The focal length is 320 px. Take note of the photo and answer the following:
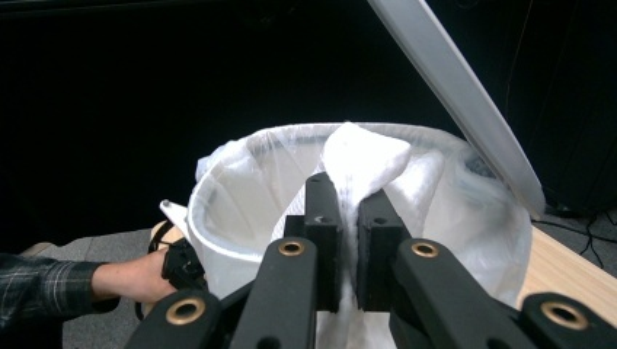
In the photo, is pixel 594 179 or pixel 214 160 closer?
pixel 214 160

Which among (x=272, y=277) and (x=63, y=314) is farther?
(x=63, y=314)

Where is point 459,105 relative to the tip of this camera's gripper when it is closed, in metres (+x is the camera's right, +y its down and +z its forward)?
(0.047, -0.032, 0.004)

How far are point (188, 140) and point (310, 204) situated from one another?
3.883 ft

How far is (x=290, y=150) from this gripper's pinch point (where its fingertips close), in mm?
210

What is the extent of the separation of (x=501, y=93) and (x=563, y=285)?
4.519ft

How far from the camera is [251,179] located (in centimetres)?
28.1

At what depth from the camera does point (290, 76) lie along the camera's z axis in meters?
1.134

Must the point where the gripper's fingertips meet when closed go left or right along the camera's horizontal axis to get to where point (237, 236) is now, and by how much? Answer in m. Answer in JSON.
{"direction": "left", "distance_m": 0.065}

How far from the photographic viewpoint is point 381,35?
1.136 meters

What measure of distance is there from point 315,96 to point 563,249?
906mm

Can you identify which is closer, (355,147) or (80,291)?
(355,147)

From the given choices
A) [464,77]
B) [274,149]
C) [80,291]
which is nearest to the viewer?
[464,77]

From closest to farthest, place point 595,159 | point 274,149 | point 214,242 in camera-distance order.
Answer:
point 214,242 → point 274,149 → point 595,159

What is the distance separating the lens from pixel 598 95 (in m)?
1.269

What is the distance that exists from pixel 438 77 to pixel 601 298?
0.470 m

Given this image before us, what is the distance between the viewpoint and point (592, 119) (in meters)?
1.316

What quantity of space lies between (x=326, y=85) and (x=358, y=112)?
18.7cm

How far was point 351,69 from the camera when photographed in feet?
3.851

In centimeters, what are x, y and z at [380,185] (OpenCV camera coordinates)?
(2.2, 0.3, 9.7)

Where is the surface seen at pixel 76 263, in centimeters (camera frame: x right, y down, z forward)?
(-29.7, 11.5, 40.2)

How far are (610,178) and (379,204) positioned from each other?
6.068 feet

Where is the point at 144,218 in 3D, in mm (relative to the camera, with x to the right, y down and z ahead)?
(-685, 188, 1323)

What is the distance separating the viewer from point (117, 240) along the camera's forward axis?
61.29 inches

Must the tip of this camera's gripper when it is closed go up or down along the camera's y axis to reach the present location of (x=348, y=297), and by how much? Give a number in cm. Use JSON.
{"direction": "down", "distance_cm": 2.6}

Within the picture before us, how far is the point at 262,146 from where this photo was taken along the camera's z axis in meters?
0.307

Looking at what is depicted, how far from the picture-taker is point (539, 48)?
1357 millimetres
